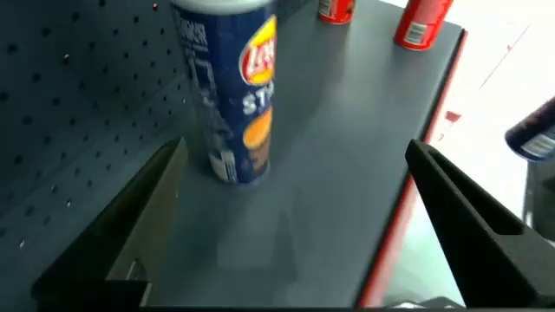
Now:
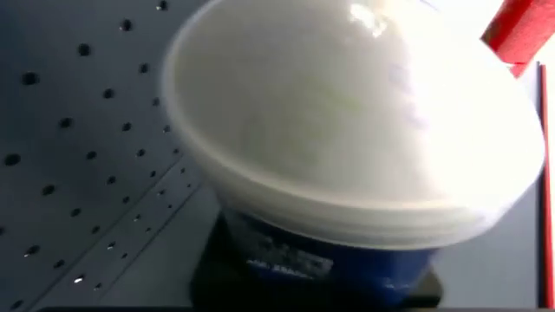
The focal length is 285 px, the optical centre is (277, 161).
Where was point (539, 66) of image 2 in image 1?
[460, 33]
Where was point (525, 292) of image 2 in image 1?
[397, 164]
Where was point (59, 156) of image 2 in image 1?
[115, 55]
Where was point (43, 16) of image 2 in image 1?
out of view
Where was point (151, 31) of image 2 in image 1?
out of view
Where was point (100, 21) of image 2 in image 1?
out of view
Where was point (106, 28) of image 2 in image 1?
out of view
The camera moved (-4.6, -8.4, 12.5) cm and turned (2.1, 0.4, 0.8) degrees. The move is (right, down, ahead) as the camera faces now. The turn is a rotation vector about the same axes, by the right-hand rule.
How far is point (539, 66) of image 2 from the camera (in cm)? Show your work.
Match in image 1: (460, 33)
Lens distortion: small
Corrected for the turn = (460, 33) rotated by (-2.1, -0.4, -0.8) degrees = (453, 43)
Shift in x = 453 - 539 = -86 px
Pixels from centre = 453 - 277 = 176 px
Depth = (focal length * move right - pixels from centre * move ahead) / shift = (285 * (-4.6) - 176 * 12.5) / (-86) = (-1311 - 2200) / (-86) = -3511 / (-86) = 40.8 cm
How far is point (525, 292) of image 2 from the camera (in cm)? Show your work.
Match in image 1: (397, 164)
Lens distortion: small
Corrected for the turn = (397, 164) rotated by (-2.1, -0.4, -0.8) degrees = (395, 173)
Shift in x = 395 - 525 = -130 px
Pixels from centre = 395 - 277 = 118 px
Depth = (focal length * move right - pixels from centre * move ahead) / shift = (285 * (-4.6) - 118 * 12.5) / (-130) = (-1311 - 1475) / (-130) = -2786 / (-130) = 21.4 cm
